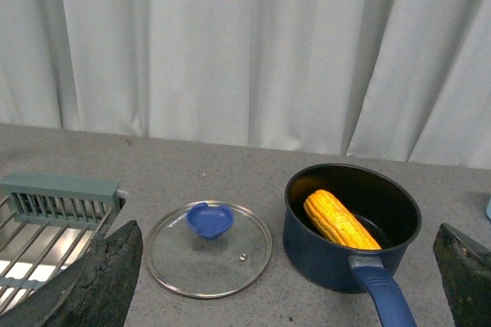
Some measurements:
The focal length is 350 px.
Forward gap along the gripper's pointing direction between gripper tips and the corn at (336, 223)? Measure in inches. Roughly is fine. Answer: 11 inches
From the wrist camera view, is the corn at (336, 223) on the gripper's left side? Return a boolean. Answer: false
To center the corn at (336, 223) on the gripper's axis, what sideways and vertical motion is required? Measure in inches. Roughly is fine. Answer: right by 4 inches, then down by 8 inches
